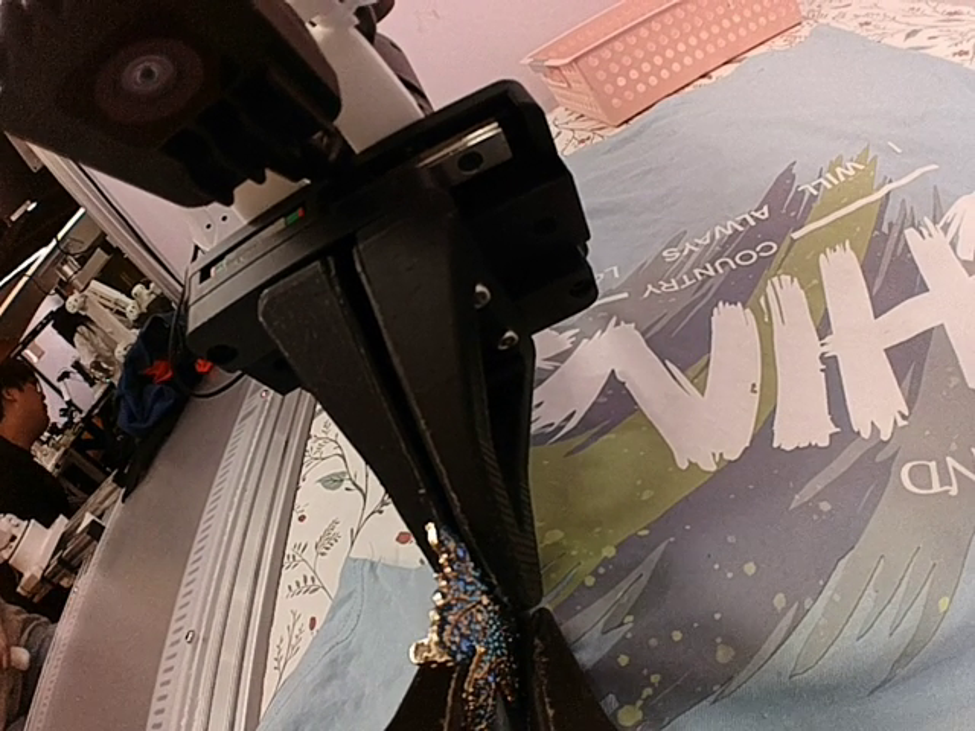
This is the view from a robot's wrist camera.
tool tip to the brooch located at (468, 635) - 2 cm
